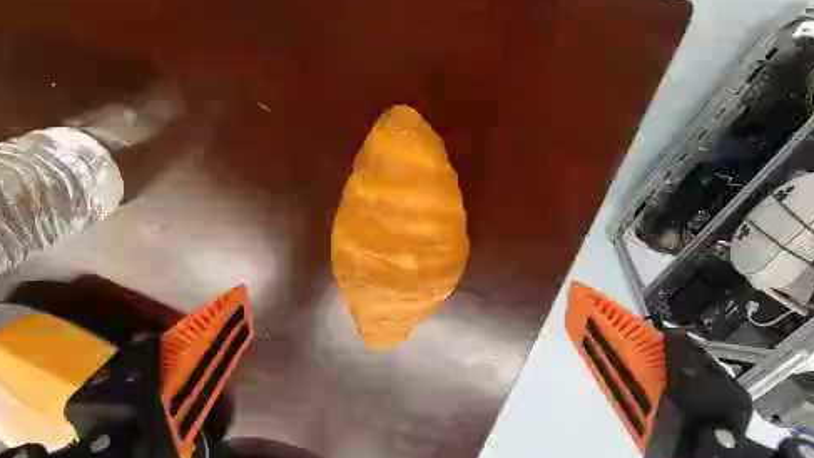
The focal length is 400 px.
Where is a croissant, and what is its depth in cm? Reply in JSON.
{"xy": [400, 239], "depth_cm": 18.1}
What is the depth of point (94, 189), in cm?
23.8
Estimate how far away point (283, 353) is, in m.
0.309
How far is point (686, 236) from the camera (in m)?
0.841
